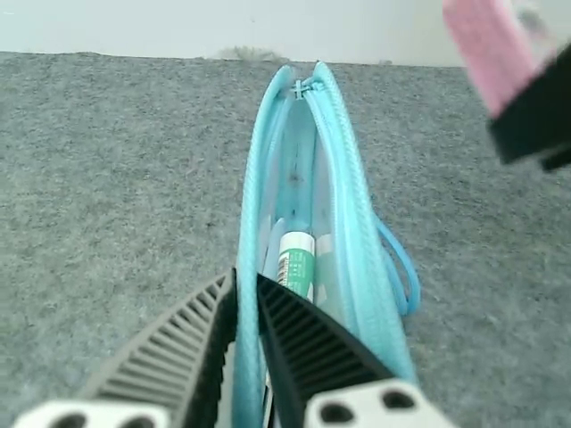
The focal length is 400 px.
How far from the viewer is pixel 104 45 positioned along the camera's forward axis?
568mm

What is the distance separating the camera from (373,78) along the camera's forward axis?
1.778 feet

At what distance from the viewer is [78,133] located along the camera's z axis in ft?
1.45

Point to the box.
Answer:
(485, 43)

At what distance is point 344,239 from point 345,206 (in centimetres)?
1.3

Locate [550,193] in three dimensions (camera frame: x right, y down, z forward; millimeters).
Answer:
(277, -30, 419)

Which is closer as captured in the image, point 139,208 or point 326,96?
point 326,96

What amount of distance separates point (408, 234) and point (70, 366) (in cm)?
29.5

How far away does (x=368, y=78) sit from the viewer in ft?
1.78

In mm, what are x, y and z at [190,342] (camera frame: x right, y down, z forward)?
(-21, 28, 93)

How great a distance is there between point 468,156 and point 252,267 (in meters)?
0.40

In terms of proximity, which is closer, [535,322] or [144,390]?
[144,390]

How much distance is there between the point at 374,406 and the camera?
71mm

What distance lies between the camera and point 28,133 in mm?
438

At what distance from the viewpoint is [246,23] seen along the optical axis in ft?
1.81

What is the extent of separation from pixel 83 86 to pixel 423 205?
42.6 centimetres

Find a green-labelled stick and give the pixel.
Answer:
(294, 259)

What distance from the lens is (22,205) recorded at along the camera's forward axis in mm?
373

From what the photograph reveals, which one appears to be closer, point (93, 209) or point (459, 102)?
point (93, 209)
